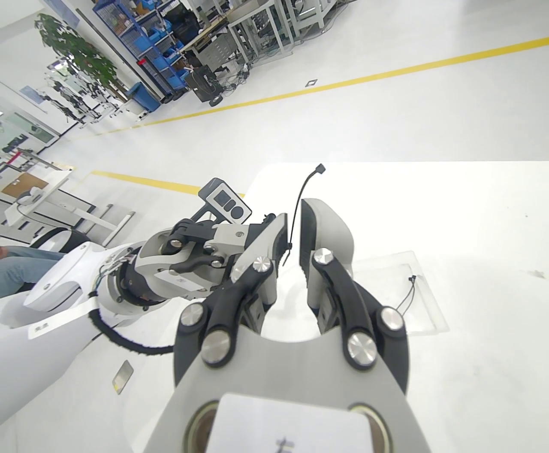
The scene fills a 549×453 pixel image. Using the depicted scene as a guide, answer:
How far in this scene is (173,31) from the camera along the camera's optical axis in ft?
11.393

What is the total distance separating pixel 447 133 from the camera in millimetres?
1221

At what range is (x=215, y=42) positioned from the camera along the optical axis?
3238 mm

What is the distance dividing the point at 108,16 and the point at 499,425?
5966 millimetres

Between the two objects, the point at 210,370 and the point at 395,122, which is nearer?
the point at 210,370

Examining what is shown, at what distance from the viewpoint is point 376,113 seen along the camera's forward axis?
61.90 inches

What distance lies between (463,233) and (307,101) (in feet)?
7.260

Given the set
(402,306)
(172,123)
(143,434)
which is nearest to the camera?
(402,306)

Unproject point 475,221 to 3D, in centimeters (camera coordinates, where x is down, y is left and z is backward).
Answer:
(1.4, -27.3, -28.3)

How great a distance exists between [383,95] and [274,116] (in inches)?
44.78

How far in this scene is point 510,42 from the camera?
4.644ft

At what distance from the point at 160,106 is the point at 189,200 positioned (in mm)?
4046

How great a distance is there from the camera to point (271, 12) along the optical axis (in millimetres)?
2938

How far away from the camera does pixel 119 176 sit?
10.137 feet

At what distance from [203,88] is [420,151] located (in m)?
3.478

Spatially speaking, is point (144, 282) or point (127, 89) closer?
point (144, 282)

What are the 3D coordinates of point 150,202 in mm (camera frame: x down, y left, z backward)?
(-108, 1660, -2246)

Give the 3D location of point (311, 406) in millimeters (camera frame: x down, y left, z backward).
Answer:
(48, -5, -47)

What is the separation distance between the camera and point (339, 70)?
85.82 inches

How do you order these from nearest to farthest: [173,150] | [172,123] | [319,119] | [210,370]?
[210,370] < [319,119] < [173,150] < [172,123]

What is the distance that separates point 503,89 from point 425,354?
184.1 cm

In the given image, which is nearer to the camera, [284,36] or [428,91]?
[428,91]

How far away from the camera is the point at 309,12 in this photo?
9.432ft
